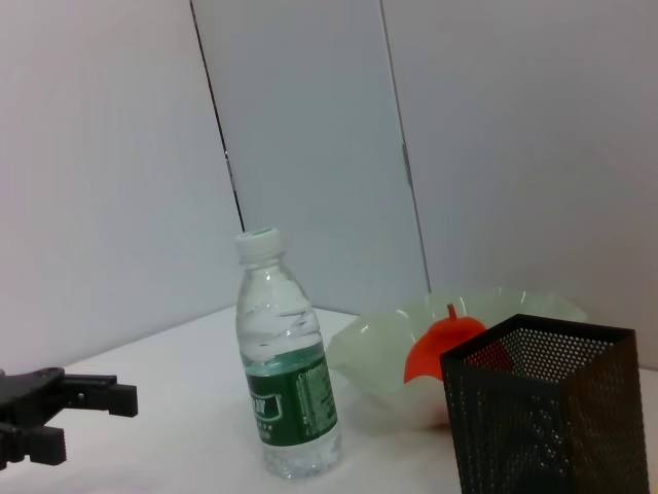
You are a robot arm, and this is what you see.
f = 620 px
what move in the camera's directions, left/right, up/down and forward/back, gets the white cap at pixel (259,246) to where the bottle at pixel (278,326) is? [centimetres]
right by 1.2, down by 5.5, forward by 0.4
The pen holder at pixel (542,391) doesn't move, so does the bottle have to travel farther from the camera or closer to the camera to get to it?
closer
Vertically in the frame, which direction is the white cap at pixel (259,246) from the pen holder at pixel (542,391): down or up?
up
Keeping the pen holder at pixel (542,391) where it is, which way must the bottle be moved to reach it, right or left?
right
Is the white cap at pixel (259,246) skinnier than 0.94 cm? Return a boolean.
False
